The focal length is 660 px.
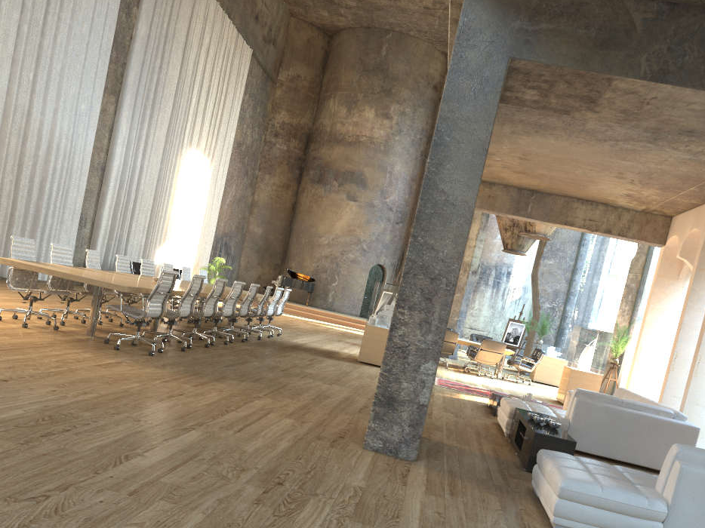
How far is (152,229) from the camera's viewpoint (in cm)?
1868

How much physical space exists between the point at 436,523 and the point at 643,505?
1.38m

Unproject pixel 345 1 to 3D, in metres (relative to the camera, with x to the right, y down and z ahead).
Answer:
(-0.27, -9.51, 25.65)

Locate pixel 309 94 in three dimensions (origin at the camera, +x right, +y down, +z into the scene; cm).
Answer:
(-179, -702, 2885)

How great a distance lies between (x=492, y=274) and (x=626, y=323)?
9.77 metres

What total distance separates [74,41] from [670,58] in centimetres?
1221

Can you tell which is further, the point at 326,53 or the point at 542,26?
the point at 326,53

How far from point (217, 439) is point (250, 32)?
21.6m

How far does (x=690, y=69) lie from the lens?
5199mm

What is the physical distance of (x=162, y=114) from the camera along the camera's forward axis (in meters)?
18.2

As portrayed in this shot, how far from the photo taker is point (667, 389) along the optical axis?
1048 centimetres

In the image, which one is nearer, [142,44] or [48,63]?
[48,63]

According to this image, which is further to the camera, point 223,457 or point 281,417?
point 281,417

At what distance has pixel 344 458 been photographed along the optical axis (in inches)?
191

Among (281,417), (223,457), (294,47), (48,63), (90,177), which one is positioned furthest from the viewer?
(294,47)

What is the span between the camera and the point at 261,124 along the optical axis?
27052 mm

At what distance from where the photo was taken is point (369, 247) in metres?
27.0

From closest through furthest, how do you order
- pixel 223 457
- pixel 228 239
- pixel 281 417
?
pixel 223 457
pixel 281 417
pixel 228 239

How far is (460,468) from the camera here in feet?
17.6

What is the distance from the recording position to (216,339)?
1089 cm

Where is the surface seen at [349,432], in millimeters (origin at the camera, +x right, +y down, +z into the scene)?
(-23, 1508, 5816)

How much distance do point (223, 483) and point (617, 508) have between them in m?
2.48

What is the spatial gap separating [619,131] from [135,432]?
6.81 m
